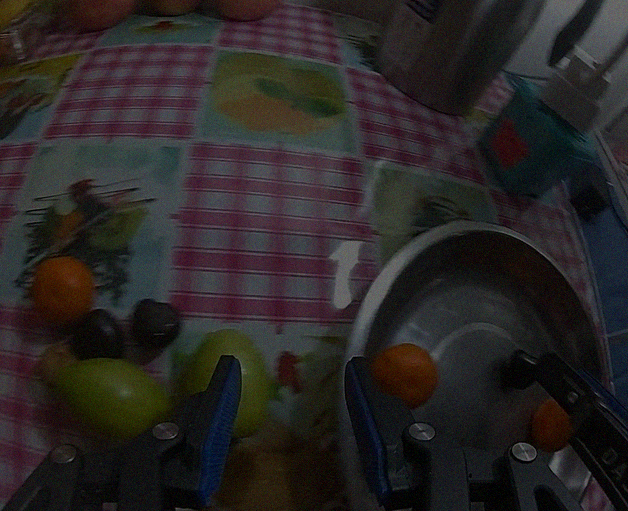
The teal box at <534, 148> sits 0.237 m from the camera.
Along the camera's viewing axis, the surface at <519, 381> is 0.192 m out.
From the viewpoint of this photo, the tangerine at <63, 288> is 0.134 m away.
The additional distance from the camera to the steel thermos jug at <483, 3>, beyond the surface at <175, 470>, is 0.144 m.
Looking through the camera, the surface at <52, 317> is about 0.132 m away.
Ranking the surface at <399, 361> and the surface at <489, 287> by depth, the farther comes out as the surface at <489, 287>.
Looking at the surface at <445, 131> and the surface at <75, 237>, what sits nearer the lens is the surface at <75, 237>.
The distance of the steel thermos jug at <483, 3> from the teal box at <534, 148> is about 0.127 m.
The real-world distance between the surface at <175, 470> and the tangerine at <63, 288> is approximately 0.120 m.
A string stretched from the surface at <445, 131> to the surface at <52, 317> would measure 0.327 m.
